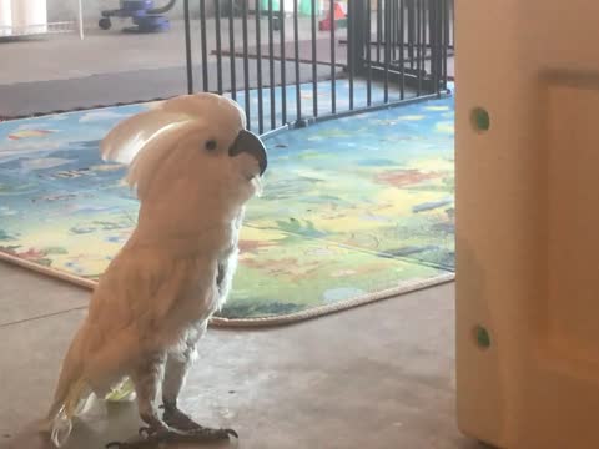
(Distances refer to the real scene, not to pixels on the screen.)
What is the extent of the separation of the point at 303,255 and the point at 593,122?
1.11 metres

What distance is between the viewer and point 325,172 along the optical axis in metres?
3.13

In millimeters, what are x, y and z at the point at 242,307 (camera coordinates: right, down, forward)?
(-96, 140, 1952)

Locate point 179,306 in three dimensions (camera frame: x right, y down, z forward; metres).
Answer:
(-0.14, 0.10, 1.37)

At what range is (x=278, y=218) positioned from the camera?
2.60 meters

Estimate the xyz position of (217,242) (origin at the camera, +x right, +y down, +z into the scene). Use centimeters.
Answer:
(-10, 2, 136)

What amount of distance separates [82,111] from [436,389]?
2.80 m

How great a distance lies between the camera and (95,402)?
1.57m

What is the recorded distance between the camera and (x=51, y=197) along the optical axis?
2.85 m

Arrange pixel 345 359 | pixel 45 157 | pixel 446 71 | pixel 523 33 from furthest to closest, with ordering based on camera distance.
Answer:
pixel 446 71 > pixel 45 157 > pixel 345 359 > pixel 523 33

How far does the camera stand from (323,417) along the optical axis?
152 centimetres

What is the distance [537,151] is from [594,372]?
25 cm

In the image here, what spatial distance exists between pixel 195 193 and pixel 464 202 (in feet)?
1.04

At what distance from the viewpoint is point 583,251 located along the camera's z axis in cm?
127

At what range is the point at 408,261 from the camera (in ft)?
7.29

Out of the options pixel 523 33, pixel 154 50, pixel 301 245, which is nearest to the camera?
pixel 523 33

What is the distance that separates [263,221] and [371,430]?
115 centimetres

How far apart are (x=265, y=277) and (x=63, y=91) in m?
2.71

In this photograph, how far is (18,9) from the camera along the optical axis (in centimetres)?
676

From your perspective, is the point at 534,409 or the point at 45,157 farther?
the point at 45,157

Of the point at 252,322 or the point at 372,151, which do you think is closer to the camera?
the point at 252,322

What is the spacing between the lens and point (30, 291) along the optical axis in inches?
82.3

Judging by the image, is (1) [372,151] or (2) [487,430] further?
(1) [372,151]
